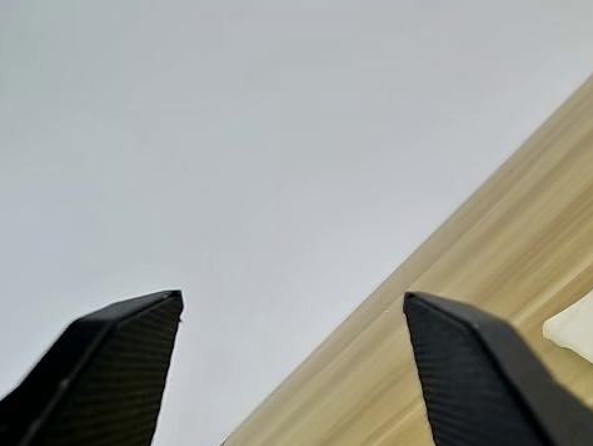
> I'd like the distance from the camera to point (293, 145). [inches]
23.0
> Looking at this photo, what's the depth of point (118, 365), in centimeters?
6.6
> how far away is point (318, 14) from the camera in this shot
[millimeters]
556
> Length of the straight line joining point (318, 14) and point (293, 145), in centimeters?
17.8
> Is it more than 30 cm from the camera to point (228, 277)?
Yep
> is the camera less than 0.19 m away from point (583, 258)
Nope
